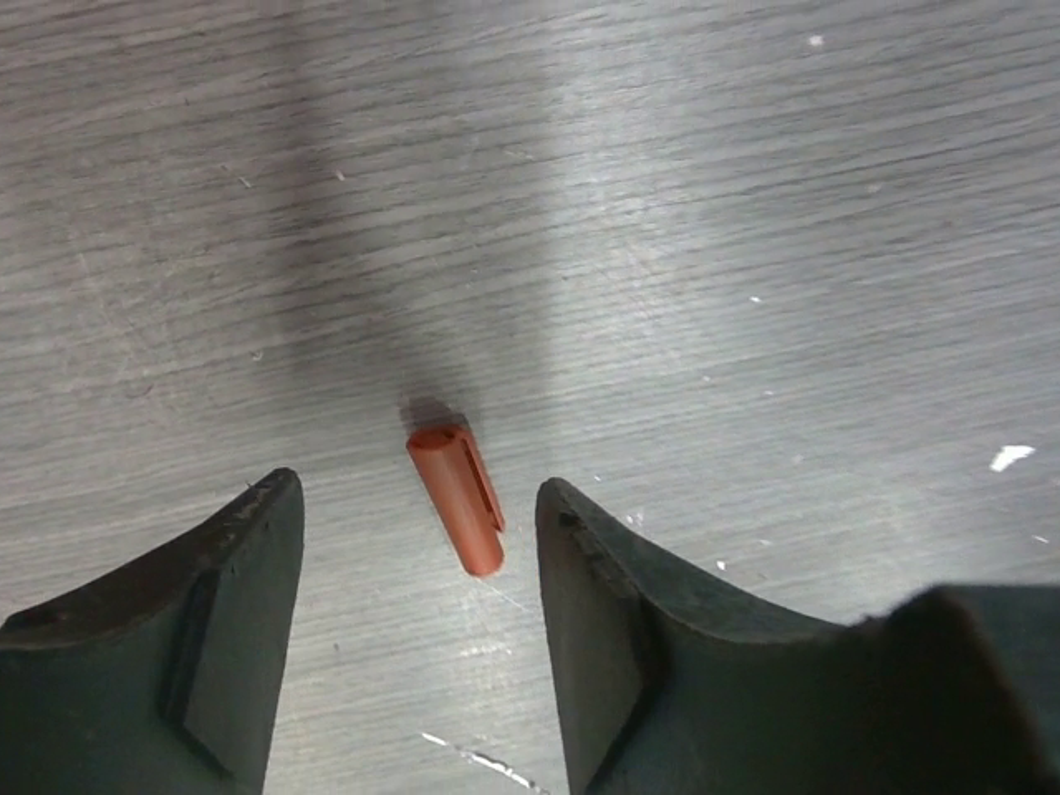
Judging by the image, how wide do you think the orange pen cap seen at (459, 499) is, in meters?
About 0.014 m.
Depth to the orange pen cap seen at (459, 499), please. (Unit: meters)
About 0.166 m.
